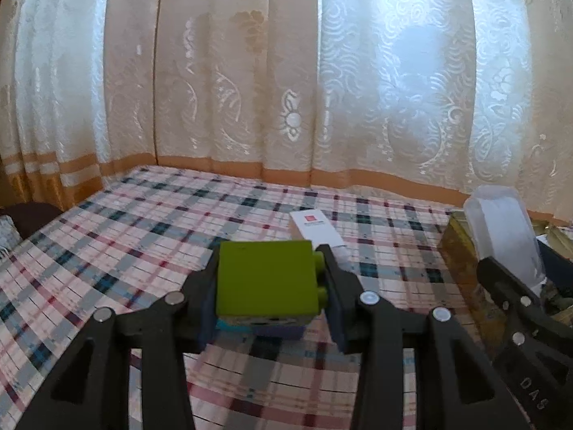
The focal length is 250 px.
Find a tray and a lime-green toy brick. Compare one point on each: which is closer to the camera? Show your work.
Tray: at (458, 256), depth ≈ 22.1 cm
Lime-green toy brick: at (265, 283), depth ≈ 8.8 cm
Compare the depths: 8.8 < 22.1
Closer: lime-green toy brick
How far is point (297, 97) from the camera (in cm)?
36.3
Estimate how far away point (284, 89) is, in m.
0.359
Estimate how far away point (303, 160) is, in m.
0.410
